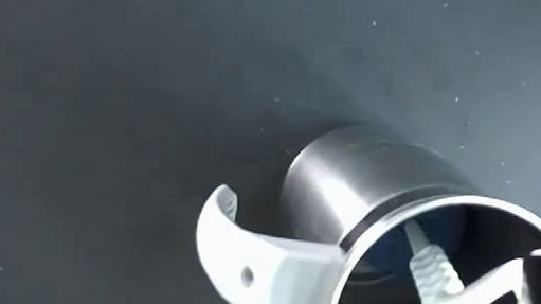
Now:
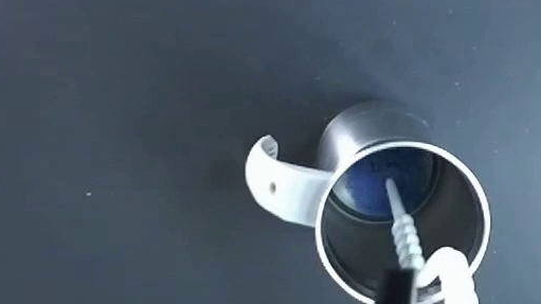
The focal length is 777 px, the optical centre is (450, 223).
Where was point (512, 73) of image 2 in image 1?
[525, 84]
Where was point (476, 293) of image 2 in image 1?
out of view
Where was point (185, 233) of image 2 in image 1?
out of view
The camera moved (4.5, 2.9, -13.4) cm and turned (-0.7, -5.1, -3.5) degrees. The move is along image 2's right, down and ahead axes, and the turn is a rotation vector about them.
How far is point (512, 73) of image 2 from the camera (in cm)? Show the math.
Match in image 1: (525, 84)
Lens distortion: small
With the camera's turn undone = (525, 84) rotated by (0.7, 5.1, 3.5) degrees = (605, 79)
Disparity in x = 605 - 512 = 93 px
Pixels from centre = 605 - 450 = 155 px
Depth = (focal length × move right - pixels from centre × move ahead) / disparity = (777 × 4.5 - 155 × (-13.4)) / 93 = (3496.5 - (-2077)) / 93 = 5573.5 / 93 = 59.9 cm
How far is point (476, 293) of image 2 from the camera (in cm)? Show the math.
Match in image 1: out of view, so can't triangulate
Estimated depth ≈ 63.0 cm
